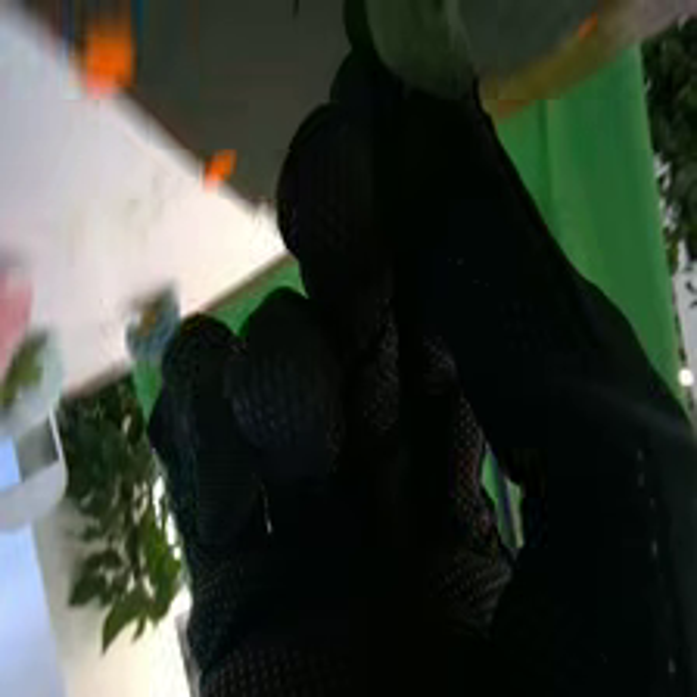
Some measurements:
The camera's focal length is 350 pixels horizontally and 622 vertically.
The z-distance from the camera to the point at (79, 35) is 10.6 centimeters.
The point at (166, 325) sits 31.5 centimeters from the camera.
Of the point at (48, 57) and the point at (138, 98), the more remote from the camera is the point at (138, 98).
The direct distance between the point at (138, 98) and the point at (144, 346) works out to 21.0 centimeters.
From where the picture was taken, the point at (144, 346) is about 31.0 centimeters away.
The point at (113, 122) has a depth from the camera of 13.9 centimeters.
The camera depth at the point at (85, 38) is 10.7 centimeters.
